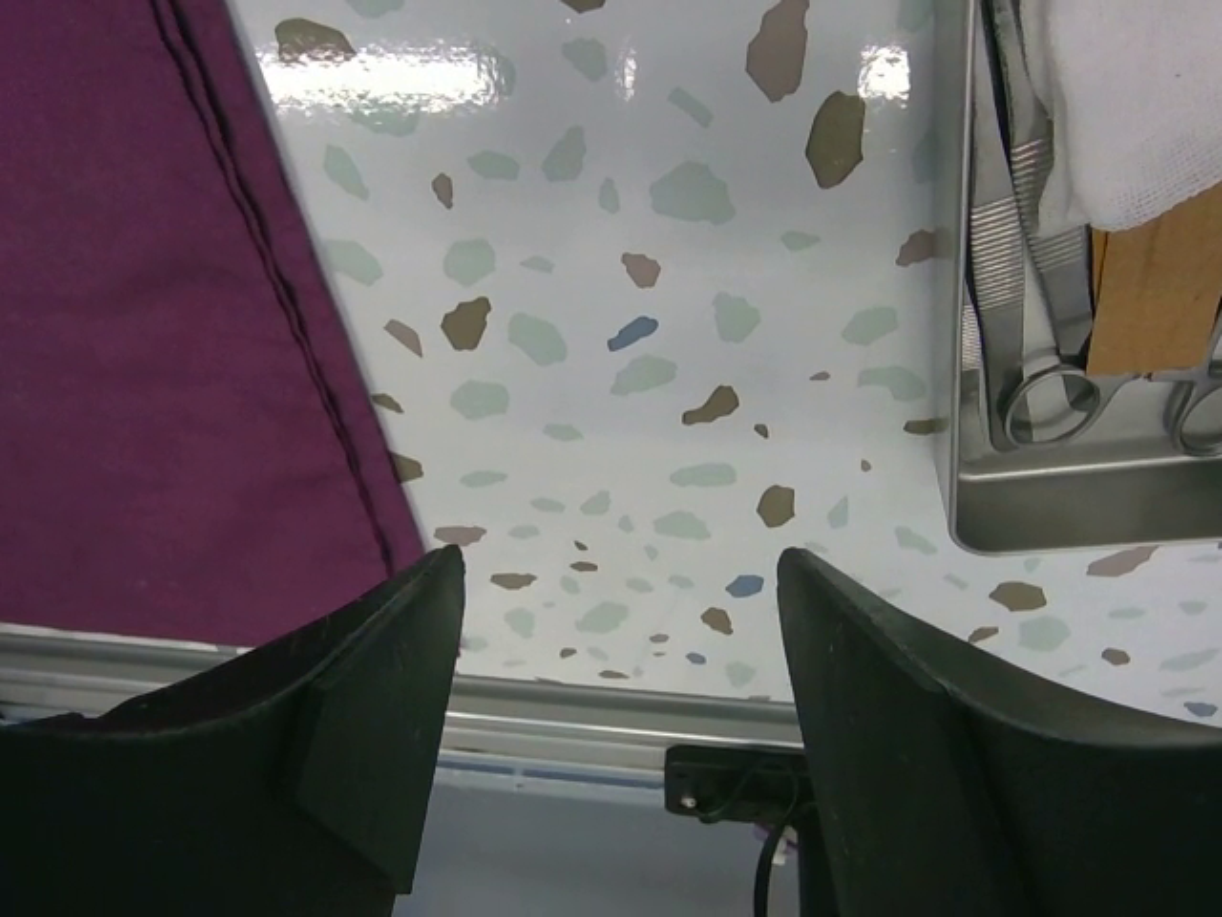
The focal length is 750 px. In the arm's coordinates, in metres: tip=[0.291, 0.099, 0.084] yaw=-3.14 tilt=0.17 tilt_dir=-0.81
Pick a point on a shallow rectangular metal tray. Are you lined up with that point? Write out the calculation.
Shallow rectangular metal tray: pixel (1114, 486)
Spot straight below the gripper: (654, 340)
Error right in the picture ≈ 0.135 m
Error up in the picture ≈ -0.035 m
Picture right, in the arm's axes = (cos(yaw), sin(yaw)) = (cos(-3.14), sin(-3.14)) = (-1.000, -0.002)
Picture up, in the arm's axes = (-sin(yaw), cos(yaw)) = (0.002, -1.000)
Move = error right × picture right + error up × picture up = 0.135 × (-1.000, -0.002) + (-0.035) × (0.002, -1.000) = (-0.135, 0.035) m
Target = tip + move = (0.291, 0.099) + (-0.135, 0.035) = (0.156, 0.134) m
Length of the move = √((-0.135)² + 0.035²) = 0.139 m
Lined up (within 0.02 m)? 0.139 ≥ 0.02, so no
